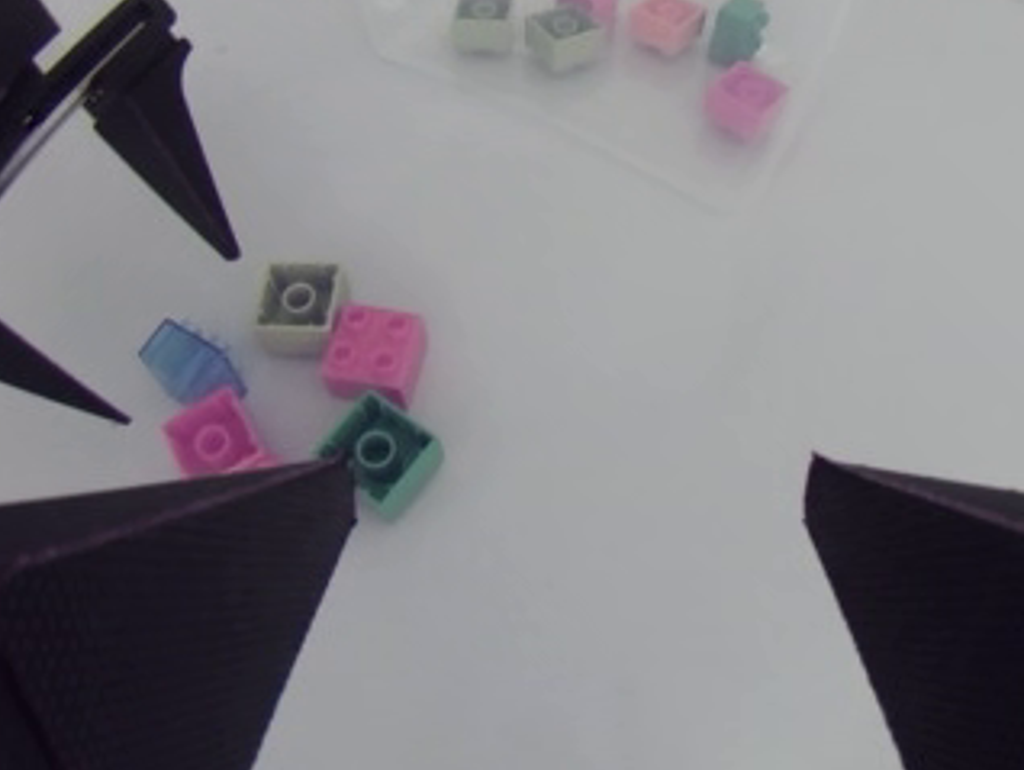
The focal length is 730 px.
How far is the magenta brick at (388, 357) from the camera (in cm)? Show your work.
Physical size ~ 3.6 cm
Opposite edges: (328, 347), (424, 363)
Size in pixels = sqrt((424 - 328)**2 + (363 - 347)**2) = 97 px
Distance = focal length * physical size / size in pixels = 730 * 3.6 / 97 = 27.1 cm
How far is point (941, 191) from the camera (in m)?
0.353
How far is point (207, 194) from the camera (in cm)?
23.5
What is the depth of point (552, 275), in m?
0.305
